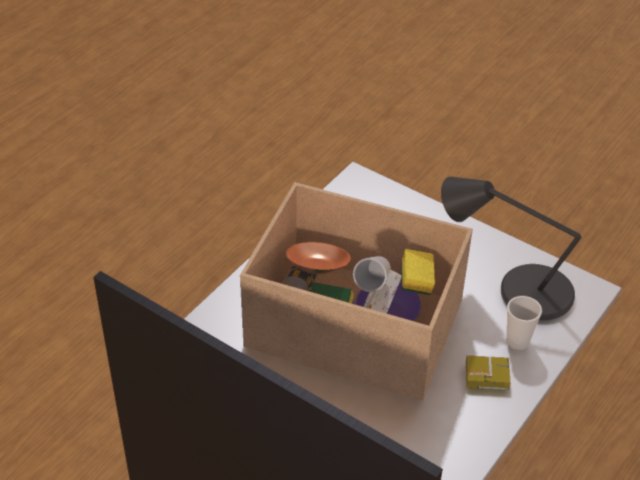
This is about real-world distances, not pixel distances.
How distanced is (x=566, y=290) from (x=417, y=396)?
17.90 inches

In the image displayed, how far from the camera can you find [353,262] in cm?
257.9

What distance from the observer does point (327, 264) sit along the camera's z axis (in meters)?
2.450

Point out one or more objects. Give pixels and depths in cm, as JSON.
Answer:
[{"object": "box", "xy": [488, 372], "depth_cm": 236.9}]

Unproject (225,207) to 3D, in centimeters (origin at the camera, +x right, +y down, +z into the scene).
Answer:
(-33.4, -11.5, 404.6)

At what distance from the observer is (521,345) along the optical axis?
7.979ft

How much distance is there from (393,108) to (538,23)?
0.883 meters

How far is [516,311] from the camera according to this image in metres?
2.436

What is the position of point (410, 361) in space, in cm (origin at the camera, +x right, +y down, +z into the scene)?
(18.0, 24.1, 227.5)

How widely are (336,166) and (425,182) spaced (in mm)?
333

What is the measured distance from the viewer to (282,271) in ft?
8.373

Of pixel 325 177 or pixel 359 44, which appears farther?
pixel 359 44

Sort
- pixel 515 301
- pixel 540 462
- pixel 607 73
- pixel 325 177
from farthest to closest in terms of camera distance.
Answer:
pixel 607 73 > pixel 325 177 > pixel 540 462 > pixel 515 301

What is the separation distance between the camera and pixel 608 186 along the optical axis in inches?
163.65

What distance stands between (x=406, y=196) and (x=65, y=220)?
5.333 ft

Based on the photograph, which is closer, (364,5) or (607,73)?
(607,73)

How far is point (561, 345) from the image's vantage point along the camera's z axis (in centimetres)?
245.6

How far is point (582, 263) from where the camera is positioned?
387.5 centimetres
